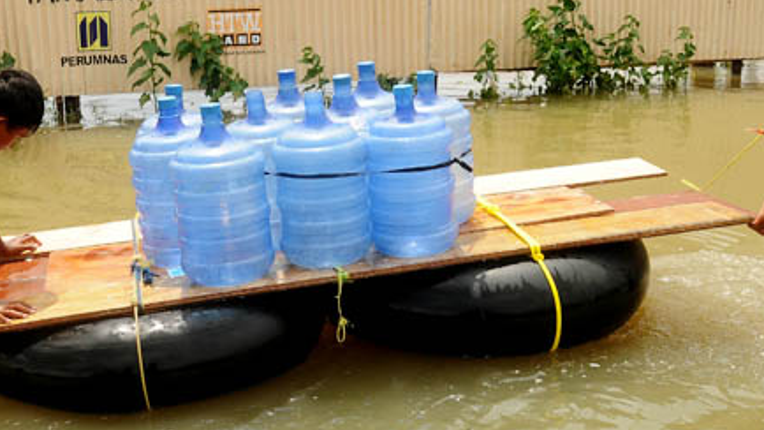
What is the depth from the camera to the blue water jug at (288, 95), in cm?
518.8
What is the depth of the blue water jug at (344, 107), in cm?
488.3
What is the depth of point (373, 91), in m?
5.172
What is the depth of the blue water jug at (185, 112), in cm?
495.9
